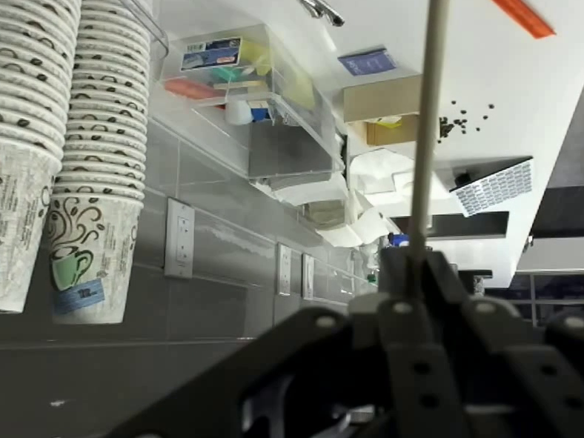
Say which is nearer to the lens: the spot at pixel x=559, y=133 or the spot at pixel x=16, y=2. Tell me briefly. Pretty sure it's the spot at pixel x=16, y=2.
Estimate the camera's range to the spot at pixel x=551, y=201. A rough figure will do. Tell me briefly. It's 446 cm away.
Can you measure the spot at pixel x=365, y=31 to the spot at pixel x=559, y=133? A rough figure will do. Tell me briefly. About 54 cm apart.
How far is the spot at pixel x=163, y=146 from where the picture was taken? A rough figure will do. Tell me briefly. Looks like 78 cm.
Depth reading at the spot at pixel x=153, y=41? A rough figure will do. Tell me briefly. It's 57 cm away.
